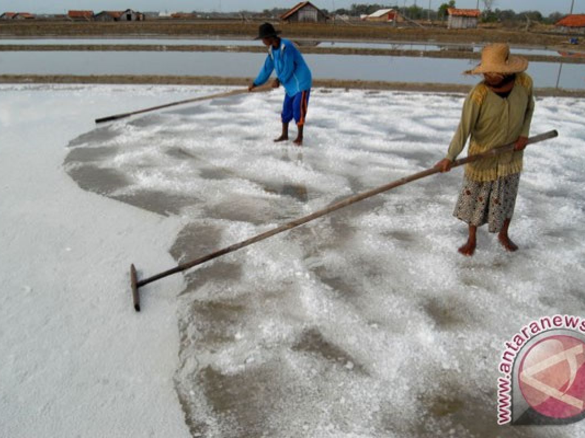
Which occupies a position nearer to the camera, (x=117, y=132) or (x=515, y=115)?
(x=515, y=115)

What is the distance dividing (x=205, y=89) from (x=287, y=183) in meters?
5.15

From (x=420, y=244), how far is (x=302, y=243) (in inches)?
30.4

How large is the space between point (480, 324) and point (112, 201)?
2.79 meters

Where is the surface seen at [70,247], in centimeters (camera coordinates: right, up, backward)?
(-142, -18, -268)

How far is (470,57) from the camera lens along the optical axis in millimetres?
13785

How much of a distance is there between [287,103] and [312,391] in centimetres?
348

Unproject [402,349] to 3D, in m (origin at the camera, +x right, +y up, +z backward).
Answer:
(0.50, -0.59, -1.88)

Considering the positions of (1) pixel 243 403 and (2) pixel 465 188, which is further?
(2) pixel 465 188

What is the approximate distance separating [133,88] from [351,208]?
6398 millimetres

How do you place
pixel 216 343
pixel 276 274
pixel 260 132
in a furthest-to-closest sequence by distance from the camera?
pixel 260 132 > pixel 276 274 > pixel 216 343

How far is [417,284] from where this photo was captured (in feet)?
7.63

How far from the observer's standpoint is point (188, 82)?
848 cm

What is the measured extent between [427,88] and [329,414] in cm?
774

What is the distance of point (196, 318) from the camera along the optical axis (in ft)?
6.84

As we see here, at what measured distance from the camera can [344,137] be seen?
498 centimetres

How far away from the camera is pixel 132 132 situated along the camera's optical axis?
5147 mm

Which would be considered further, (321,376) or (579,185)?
(579,185)

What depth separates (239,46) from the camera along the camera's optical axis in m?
16.1

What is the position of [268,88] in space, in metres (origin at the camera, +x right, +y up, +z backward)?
(-0.28, 1.56, -4.96)

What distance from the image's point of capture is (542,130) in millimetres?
5215

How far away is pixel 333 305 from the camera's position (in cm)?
216

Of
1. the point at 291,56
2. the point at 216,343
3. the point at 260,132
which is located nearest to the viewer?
the point at 216,343
